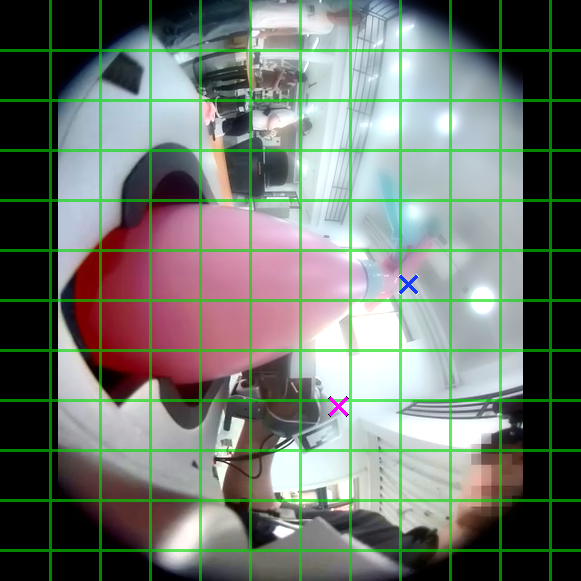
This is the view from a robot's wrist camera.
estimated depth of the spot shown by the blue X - 7.0ft.
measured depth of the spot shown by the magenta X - 3.1ft.
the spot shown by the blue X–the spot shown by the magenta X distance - 8.0ft.
